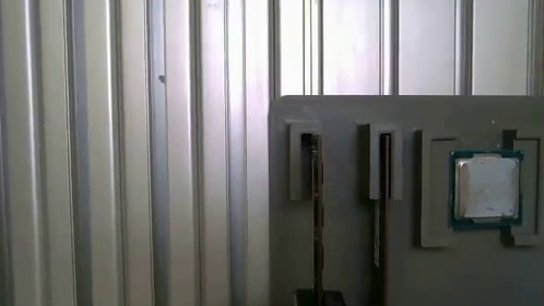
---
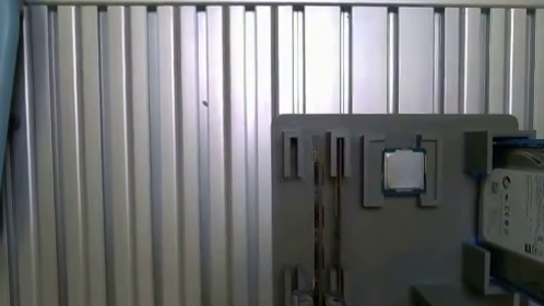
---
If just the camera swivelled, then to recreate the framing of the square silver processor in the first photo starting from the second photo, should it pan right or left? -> Left.
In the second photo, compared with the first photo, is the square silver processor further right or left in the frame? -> Left.
